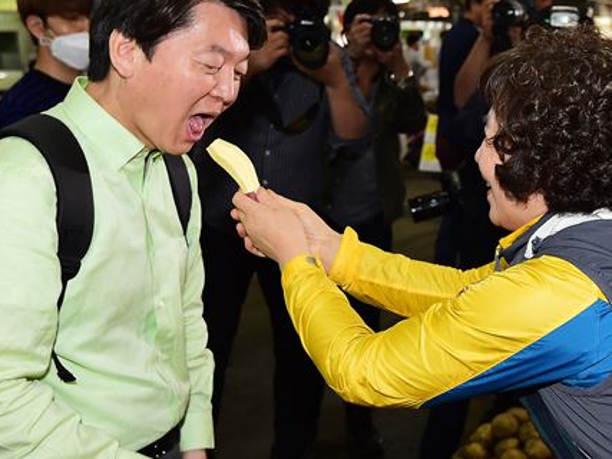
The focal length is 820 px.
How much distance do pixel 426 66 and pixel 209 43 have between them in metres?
12.4

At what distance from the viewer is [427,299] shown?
1633mm

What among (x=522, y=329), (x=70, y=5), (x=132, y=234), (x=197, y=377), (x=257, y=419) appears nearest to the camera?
(x=522, y=329)

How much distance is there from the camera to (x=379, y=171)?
3102 millimetres

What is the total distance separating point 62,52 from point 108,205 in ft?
4.84

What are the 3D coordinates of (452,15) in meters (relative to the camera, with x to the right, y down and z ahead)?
(2.83, -4.15, 15.76)

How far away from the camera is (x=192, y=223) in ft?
5.13

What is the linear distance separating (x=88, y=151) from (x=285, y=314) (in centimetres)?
171

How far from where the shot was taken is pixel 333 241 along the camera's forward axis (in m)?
1.62

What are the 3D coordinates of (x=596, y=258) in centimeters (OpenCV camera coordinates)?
(40, 4, 109)

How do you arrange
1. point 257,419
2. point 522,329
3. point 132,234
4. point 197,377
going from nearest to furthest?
point 522,329
point 132,234
point 197,377
point 257,419

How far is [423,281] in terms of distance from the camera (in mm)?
1655

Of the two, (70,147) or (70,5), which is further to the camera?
(70,5)

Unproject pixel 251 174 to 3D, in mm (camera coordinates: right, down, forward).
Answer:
(-104, -106, 1580)

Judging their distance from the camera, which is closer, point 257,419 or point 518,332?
point 518,332

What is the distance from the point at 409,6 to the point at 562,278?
1596 centimetres

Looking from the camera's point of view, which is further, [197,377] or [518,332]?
[197,377]

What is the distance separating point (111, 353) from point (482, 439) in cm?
168

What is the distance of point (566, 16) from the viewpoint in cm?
288

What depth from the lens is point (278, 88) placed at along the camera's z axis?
2.74m

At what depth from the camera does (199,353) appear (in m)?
1.61

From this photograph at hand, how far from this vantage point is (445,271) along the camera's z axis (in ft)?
5.58

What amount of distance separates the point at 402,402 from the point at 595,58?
588 millimetres
